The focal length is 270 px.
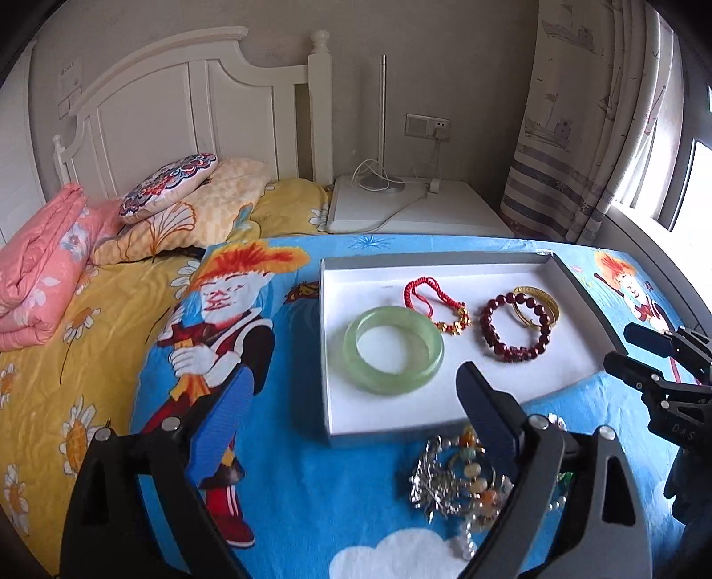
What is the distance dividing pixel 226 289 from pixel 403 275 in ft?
0.617

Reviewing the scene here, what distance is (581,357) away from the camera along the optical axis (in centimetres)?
20.1

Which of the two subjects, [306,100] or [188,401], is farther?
[306,100]

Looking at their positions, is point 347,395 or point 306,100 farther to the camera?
point 306,100

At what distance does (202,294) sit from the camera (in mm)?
267

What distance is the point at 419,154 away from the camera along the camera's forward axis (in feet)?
2.961

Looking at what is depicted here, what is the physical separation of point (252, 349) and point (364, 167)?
85.6cm

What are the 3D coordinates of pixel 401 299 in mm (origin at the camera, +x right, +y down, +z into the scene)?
(44, 6, 260)

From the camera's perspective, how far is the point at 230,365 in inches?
8.05

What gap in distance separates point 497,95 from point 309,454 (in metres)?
1.149

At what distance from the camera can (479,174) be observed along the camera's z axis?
3.089 ft

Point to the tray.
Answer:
[331, 356]

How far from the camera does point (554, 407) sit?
17.0 cm

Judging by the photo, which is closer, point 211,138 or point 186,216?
point 186,216

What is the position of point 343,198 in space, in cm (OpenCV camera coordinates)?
(-3.4, -28.1, 78.7)

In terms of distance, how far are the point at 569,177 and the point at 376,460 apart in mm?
869

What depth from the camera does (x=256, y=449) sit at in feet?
0.515

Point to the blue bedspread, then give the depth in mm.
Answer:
(311,490), 139 mm

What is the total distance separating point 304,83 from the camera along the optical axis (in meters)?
0.688
